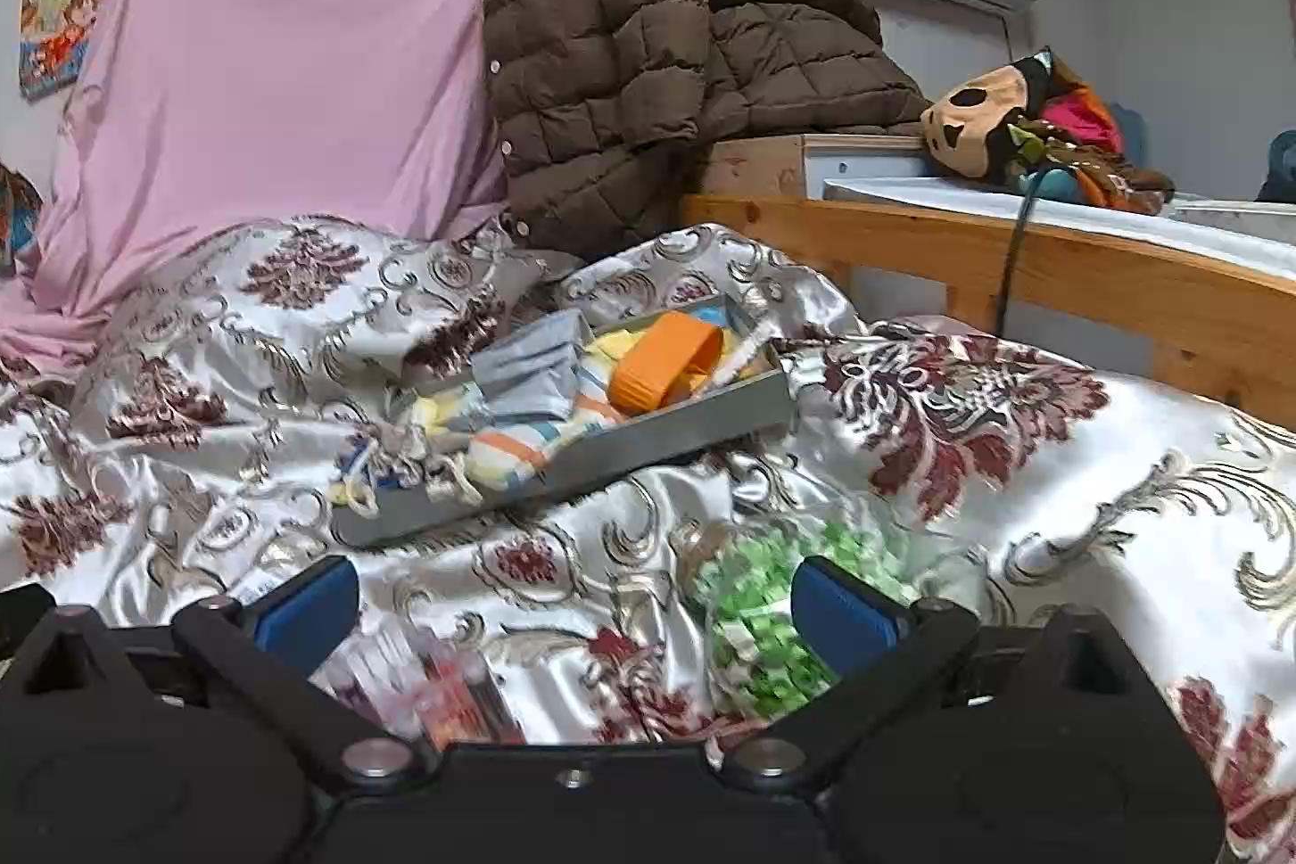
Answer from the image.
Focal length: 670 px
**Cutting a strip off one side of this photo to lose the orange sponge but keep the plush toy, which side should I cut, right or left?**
Left

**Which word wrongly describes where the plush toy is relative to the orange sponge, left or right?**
Left

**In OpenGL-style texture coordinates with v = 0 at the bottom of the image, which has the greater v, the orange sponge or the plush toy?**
The plush toy

